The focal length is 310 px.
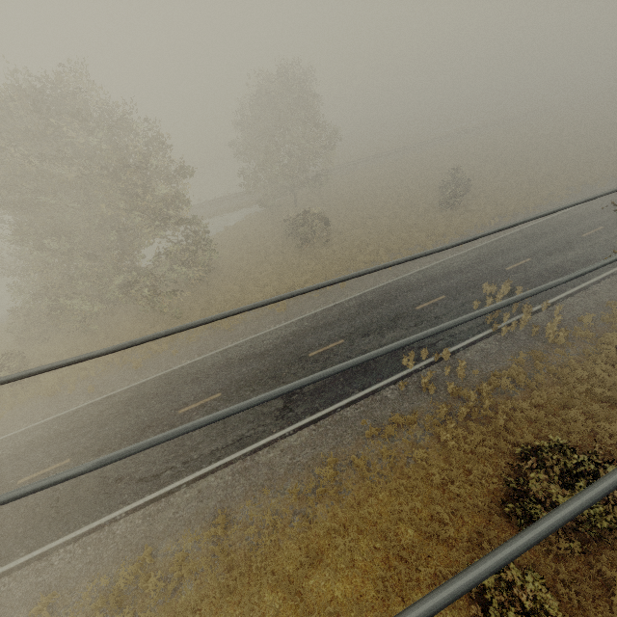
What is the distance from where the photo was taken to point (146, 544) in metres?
11.3

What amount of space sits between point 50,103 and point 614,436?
30595 mm

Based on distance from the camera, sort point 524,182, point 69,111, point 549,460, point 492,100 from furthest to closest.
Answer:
point 492,100
point 524,182
point 69,111
point 549,460

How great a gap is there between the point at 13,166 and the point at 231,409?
68.1 feet

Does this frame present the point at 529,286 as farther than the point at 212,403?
Yes

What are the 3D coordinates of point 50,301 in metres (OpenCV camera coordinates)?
(-16.78, -0.47, 20.08)

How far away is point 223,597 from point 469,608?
7.56 m

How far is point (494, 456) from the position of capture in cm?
1227

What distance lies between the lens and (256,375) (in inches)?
669

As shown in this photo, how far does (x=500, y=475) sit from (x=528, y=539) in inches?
501

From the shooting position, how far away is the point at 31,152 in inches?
614

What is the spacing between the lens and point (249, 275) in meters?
26.9

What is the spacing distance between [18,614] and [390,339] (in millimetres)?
18349

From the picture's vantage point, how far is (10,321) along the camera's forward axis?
88.1 feet

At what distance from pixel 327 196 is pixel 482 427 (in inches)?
1306

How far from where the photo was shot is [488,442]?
12.3 meters

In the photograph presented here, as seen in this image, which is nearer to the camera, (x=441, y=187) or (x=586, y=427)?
(x=586, y=427)

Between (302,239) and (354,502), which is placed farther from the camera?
(302,239)

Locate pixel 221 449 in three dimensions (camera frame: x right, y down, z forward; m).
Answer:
(-3.94, 6.38, 13.95)

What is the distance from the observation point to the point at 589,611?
868 centimetres

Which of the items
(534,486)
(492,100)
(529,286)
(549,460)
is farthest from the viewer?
(492,100)

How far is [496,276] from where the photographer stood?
20.5 m
